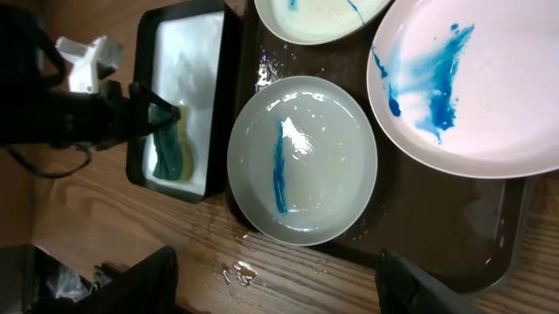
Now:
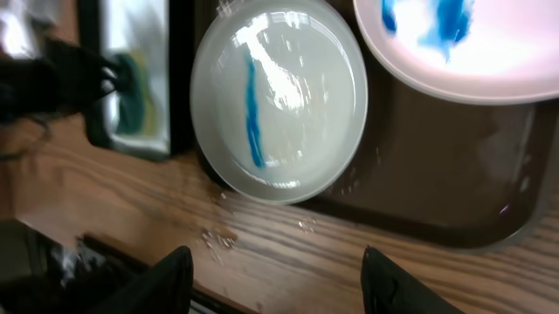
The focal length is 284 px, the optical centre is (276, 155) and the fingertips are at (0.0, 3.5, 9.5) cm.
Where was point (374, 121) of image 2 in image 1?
[382, 183]
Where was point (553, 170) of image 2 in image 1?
[522, 232]
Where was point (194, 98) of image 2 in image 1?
[231, 152]
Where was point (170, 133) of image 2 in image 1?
[206, 180]
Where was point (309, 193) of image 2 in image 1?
[324, 238]
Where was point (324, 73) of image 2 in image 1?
[342, 141]
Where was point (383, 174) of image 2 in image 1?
[388, 227]
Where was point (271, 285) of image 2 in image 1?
out of view
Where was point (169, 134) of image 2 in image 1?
[204, 181]
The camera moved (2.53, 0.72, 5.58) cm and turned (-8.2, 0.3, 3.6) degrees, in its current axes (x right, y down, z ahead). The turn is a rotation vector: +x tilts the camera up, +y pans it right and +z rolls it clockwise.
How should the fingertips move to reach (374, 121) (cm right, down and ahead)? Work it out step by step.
Same point in image 1: (382, 183)
Lens distortion: small, but the point shifts too little to triangulate reliably
Depth ≈ 22.7 cm
Right of the camera = (x - centre x) · depth / focal length = (374 - 276) · 22.7 / 284 = 7.8 cm
Down from the camera = (y - centre y) · depth / focal length = (121 - 155) · 22.7 / 284 = -2.7 cm
From the fingertips = (right, down, depth) - fingertips = (7.8, -2.7, 22.7) - (0.0, 3.5, 9.5) = (7.8, -6.2, 13.2) cm
Is that point where the fingertips would close? no
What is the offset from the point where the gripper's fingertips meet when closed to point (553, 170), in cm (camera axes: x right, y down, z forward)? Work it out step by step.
Same point in image 1: (522, 232)
Lens distortion: small
Without the rotation = (522, 232) rotated by (8.2, -0.3, -3.6) degrees = (517, 175)
Shift in x = 517 - 553 = -36 px
Pixels from centre = 517 - 276 = 241 px
Depth = (focal length · move right - pixels from centre · move ahead) / shift = (284 · 2.53 - 241 · 5.58) / (-36) = (718.52 - 1344.78) / (-36) = -626.26 / (-36) = 17.4 cm
Right of the camera = (x - centre x) · depth / focal length = (553 - 276) · 17.4 / 284 = 17.0 cm
Down from the camera = (y - centre y) · depth / focal length = (170 - 155) · 17.4 / 284 = 0.9 cm
From the fingertips = (right, down, depth) - fingertips = (17.0, 0.9, 17.4) - (0.0, 3.5, 9.5) = (17.0, -2.6, 7.9) cm
Is that point where the fingertips would close? no
